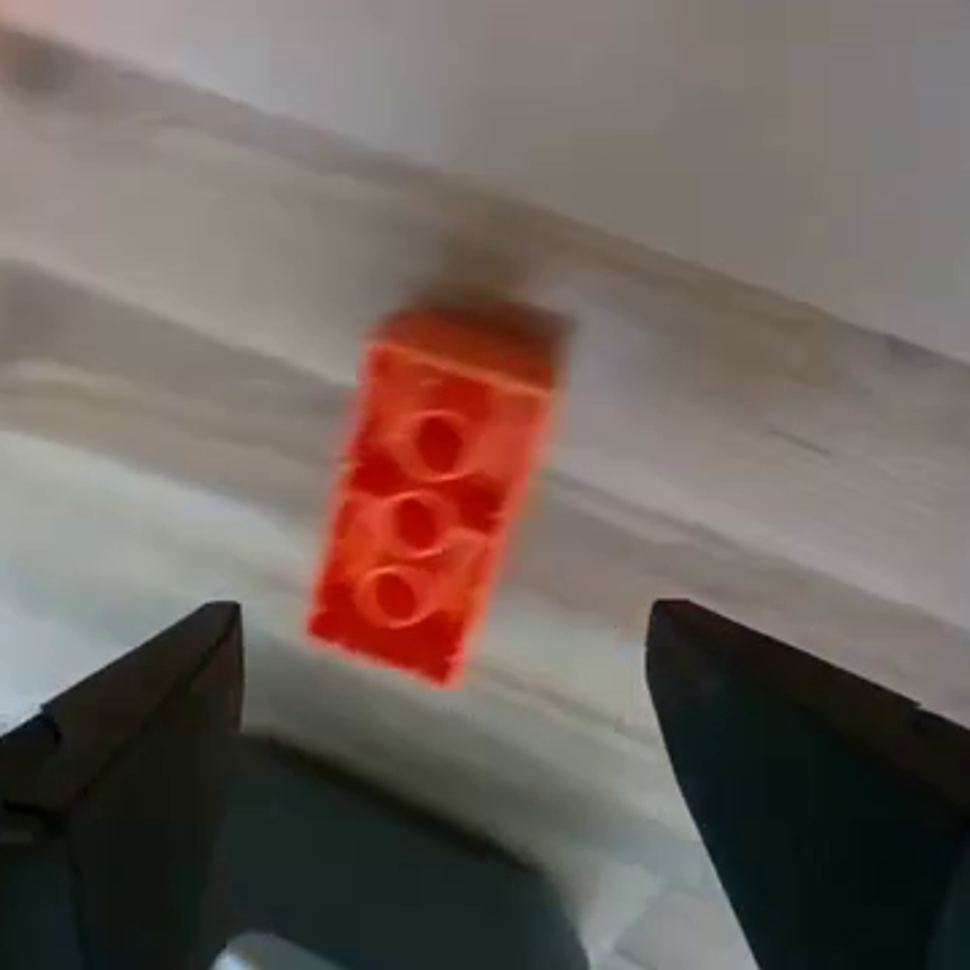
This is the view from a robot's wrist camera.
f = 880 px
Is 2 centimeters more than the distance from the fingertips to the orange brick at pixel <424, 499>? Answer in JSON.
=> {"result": false}
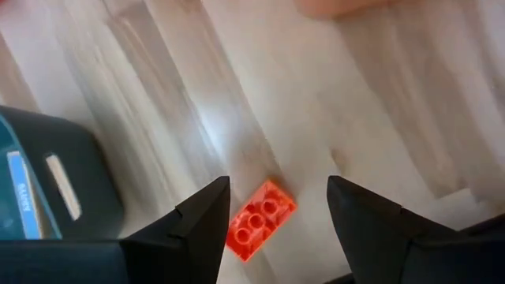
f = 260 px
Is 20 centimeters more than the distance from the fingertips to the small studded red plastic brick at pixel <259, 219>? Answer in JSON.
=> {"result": true}
